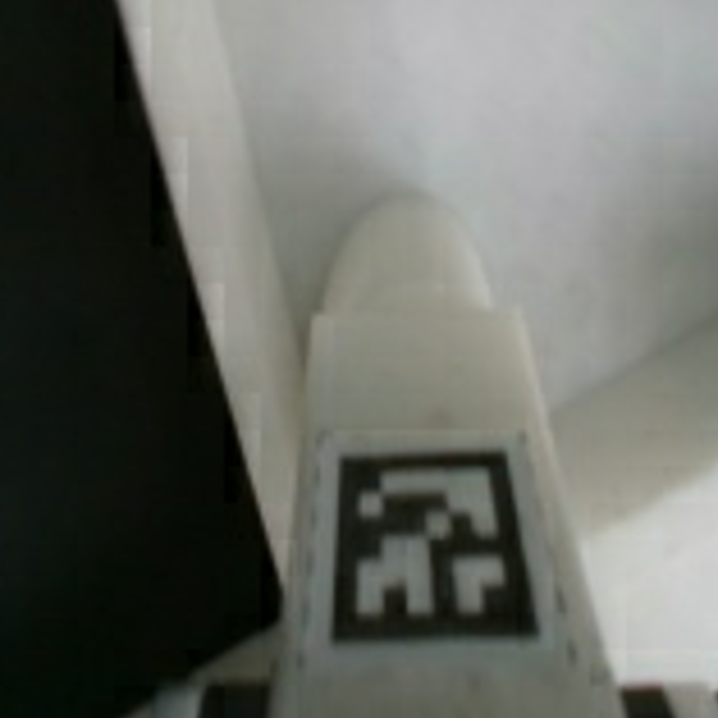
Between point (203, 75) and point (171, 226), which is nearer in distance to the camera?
point (203, 75)

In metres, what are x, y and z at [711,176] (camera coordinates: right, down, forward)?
(0.066, -0.019, 0.134)

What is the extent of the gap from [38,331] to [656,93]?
116 millimetres

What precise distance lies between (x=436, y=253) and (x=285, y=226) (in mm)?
29

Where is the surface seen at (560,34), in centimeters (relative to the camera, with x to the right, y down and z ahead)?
(3.6, -3.2, 12.7)

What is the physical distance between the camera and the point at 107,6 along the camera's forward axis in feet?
0.41

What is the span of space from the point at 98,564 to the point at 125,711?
2.1 centimetres

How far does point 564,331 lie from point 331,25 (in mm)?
56

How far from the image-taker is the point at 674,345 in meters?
0.14

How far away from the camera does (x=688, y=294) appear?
0.14 meters

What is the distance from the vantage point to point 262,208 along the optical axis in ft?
0.43

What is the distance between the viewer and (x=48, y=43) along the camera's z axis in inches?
4.90

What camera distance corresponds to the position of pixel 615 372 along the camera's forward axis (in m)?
0.14

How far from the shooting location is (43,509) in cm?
14.5

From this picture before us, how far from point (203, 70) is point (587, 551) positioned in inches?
2.97

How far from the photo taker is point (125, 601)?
151mm

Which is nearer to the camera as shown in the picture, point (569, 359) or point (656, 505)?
point (656, 505)

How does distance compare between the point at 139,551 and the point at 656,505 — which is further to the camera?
the point at 139,551

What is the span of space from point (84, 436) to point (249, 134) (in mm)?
48

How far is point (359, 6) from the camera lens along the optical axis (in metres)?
0.12

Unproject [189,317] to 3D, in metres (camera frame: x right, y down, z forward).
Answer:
(-0.032, -0.004, 0.137)
